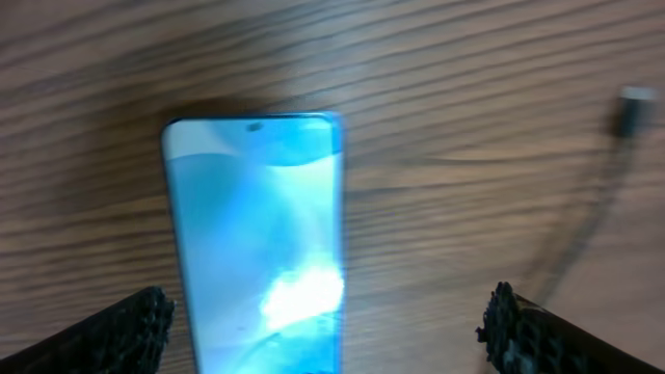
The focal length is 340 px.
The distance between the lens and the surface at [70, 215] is 15 cm.
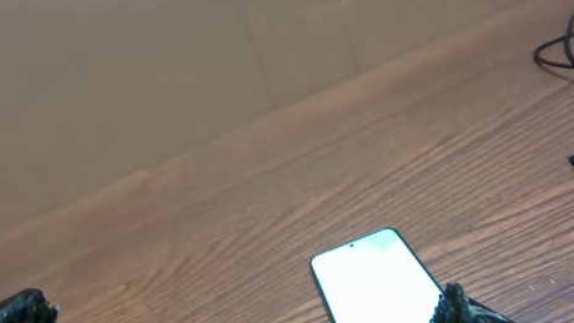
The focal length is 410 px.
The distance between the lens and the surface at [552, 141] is 39 cm.
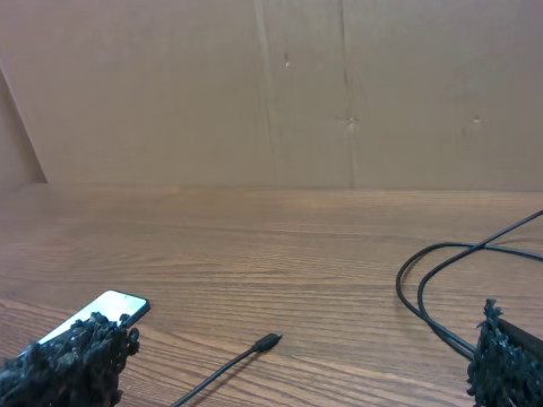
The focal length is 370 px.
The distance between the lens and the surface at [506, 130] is 51 cm.
